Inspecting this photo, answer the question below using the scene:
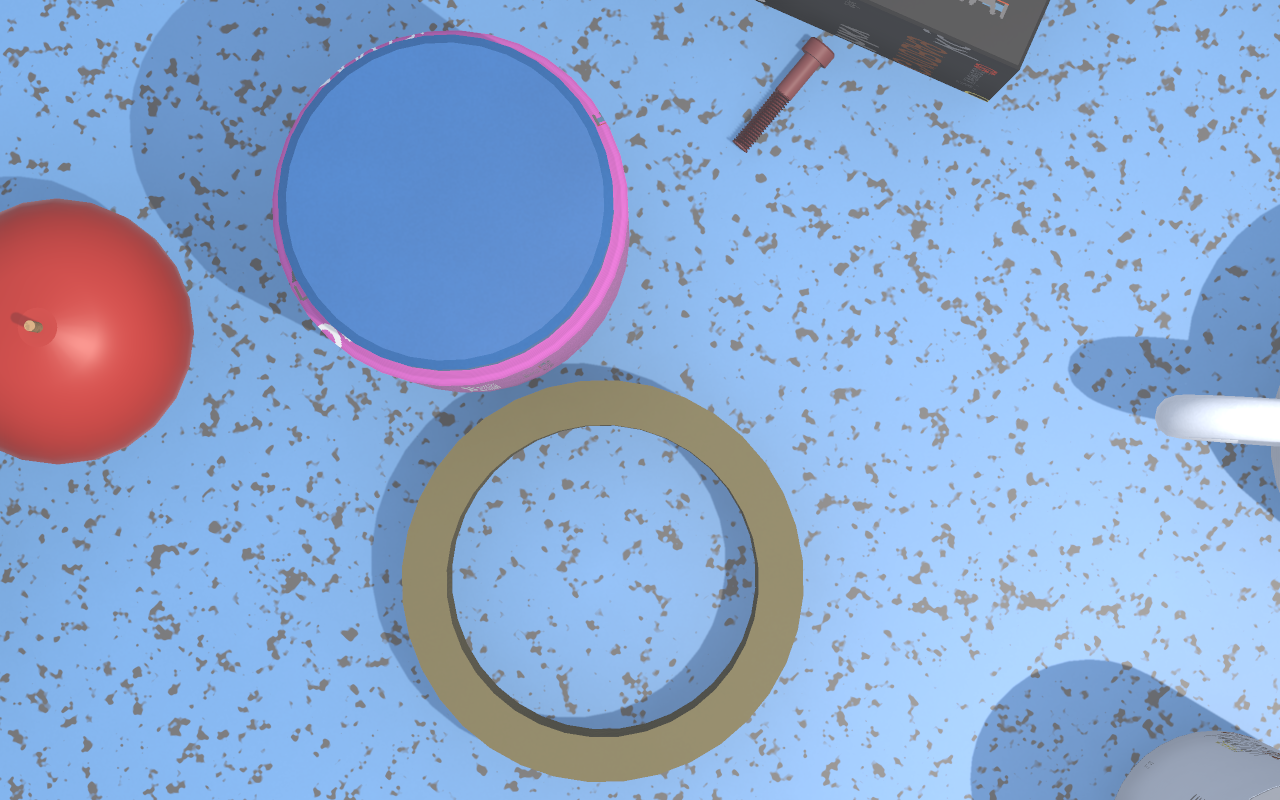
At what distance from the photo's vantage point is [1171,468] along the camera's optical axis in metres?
0.837

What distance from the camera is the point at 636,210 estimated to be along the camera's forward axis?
838mm

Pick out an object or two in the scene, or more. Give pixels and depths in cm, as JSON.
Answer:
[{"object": "jar", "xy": [453, 211], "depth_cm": 72.5}]

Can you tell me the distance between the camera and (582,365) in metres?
0.837

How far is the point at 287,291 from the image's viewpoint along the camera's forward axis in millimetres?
837

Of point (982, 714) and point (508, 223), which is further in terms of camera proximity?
point (982, 714)

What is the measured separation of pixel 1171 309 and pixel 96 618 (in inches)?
11.02

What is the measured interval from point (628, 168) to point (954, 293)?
0.287 feet

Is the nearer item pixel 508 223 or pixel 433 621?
pixel 508 223

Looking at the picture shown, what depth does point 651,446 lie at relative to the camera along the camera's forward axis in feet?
2.745

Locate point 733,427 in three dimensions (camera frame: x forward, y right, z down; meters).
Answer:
(0.837, 0.023, 0.007)

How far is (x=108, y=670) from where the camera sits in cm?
83.6

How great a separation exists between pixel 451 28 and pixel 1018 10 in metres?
0.152

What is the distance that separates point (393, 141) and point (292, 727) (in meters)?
0.180

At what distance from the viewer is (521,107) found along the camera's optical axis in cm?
72.5

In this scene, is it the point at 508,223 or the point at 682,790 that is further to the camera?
the point at 682,790

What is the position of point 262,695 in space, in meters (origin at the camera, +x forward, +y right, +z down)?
(0.836, -0.094, 0.074)

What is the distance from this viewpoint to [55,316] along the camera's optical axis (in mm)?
778
